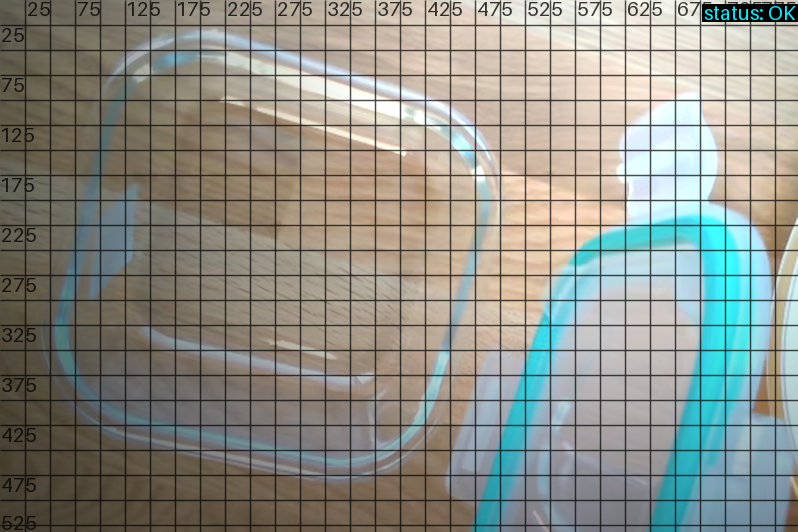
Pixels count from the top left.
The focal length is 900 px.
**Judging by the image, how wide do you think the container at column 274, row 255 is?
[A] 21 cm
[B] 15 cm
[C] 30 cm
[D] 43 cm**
B

